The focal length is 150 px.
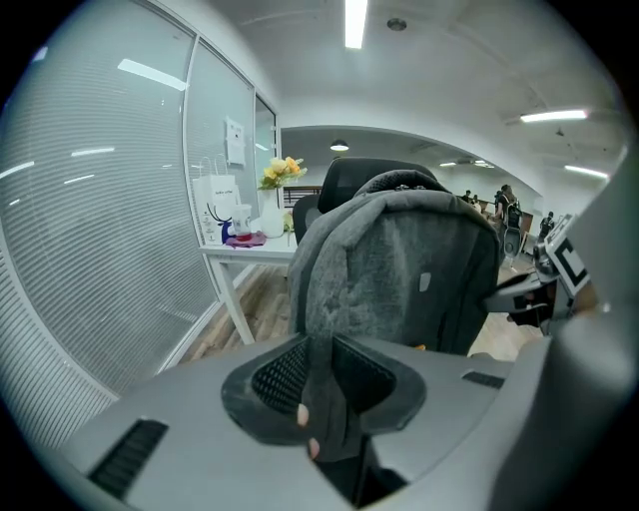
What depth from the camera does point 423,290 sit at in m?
0.141

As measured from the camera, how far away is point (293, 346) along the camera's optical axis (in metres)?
0.082

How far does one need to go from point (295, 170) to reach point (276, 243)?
11.54 inches

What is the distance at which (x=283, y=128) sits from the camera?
234.8 centimetres

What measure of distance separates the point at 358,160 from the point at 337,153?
13.205 ft

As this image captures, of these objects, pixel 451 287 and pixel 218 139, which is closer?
pixel 451 287

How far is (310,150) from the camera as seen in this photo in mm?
3569

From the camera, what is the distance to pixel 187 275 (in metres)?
0.884

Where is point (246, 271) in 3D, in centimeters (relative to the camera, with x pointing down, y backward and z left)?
(18.7, -175.7, 89.4)

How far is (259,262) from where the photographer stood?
0.550 m

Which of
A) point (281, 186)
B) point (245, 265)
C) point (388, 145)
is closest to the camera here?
point (281, 186)

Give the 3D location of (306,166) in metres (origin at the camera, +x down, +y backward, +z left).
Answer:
(-2.529, -3.797, 0.336)

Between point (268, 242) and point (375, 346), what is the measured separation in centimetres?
58.1

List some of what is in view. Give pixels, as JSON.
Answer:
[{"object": "backpack", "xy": [399, 269]}]

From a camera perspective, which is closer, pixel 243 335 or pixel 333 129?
pixel 243 335

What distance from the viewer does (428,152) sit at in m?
2.952

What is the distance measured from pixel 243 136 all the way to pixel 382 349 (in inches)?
83.33

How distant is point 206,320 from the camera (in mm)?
1034
